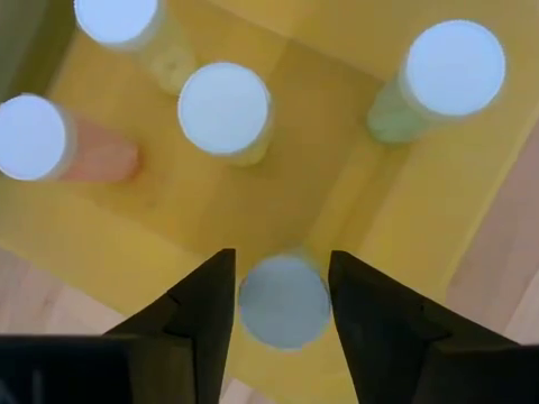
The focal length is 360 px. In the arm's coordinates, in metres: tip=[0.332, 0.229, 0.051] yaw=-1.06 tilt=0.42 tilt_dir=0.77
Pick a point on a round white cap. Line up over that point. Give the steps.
Round white cap: at (284, 299)
Spot straight below the gripper: (285, 268)
Gap right in the image: about 0.001 m
Gap up in the image: about -0.007 m
Image right, in the arm's axes = (cos(yaw), sin(yaw)) = (cos(-1.06), sin(-1.06)) = (0.489, -0.872)
Image up, in the arm's axes = (-sin(yaw), cos(yaw)) = (0.872, 0.489)
Move = gap right * image right + gap up * image up = 0.001 * (0.489, -0.872) + (-0.007) * (0.872, 0.489) = (-0.006, -0.004) m
Goal = tip + move = (0.332, 0.229) + (-0.006, -0.004) = (0.326, 0.225) m
Distance to move = sqrt((-0.006)^2 + (-0.004)^2) = 0.007 m
Lined up already (within 0.02 m)? 0.007 < 0.02, so yes
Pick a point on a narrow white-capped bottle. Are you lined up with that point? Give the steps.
Narrow white-capped bottle: at (131, 26)
Spot straight below the gripper: (285, 268)
Gap right in the image: about -0.043 m
Gap up in the image: about 0.071 m
Image right, in the arm's axes = (cos(yaw), sin(yaw)) = (cos(-1.06), sin(-1.06)) = (0.489, -0.872)
Image up, in the arm's axes = (-sin(yaw), cos(yaw)) = (0.872, 0.489)
Move = gap right * image right + gap up * image up = -0.043 * (0.489, -0.872) + 0.071 * (0.872, 0.489) = (0.041, 0.072) m
Goal = tip + move = (0.332, 0.229) + (0.041, 0.072) = (0.373, 0.301) m
Distance to move = sqrt(0.041^2 + 0.072^2) = 0.083 m
Lined up (within 0.02 m)? 0.083 >= 0.02, so no
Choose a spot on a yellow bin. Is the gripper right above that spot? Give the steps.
Yellow bin: at (344, 192)
Spot straight below the gripper: (285, 268)
Gap right in the image: about 0.025 m
Gap up in the image: about 0.027 m
Image right, in the arm's axes = (cos(yaw), sin(yaw)) = (cos(-1.06), sin(-1.06)) = (0.489, -0.872)
Image up, in the arm's axes = (-sin(yaw), cos(yaw)) = (0.872, 0.489)
Move = gap right * image right + gap up * image up = 0.025 * (0.489, -0.872) + 0.027 * (0.872, 0.489) = (0.036, -0.009) m
Goal = tip + move = (0.332, 0.229) + (0.036, -0.009) = (0.368, 0.220) m
Distance to move = sqrt(0.036^2 + (-0.009)^2) = 0.037 m
Lined up (within 0.02 m)? 0.037 >= 0.02, so no
